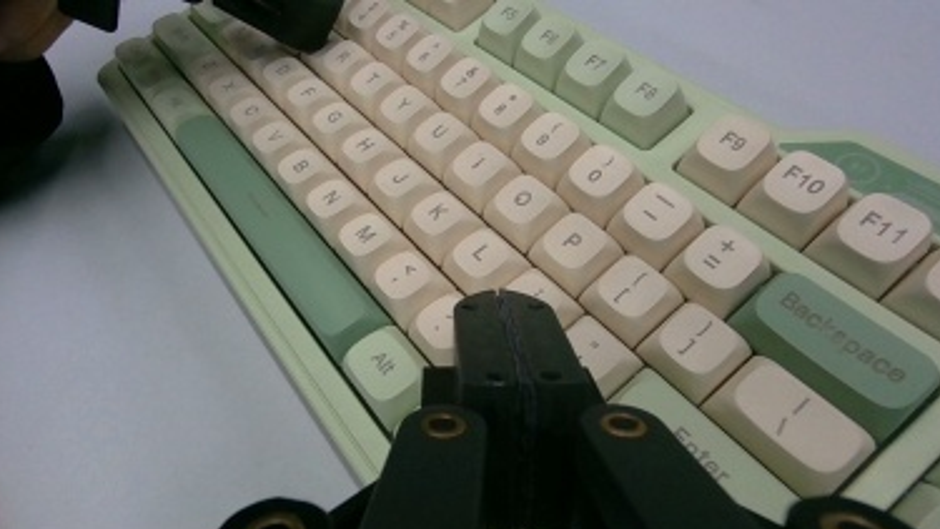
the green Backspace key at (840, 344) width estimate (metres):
0.02
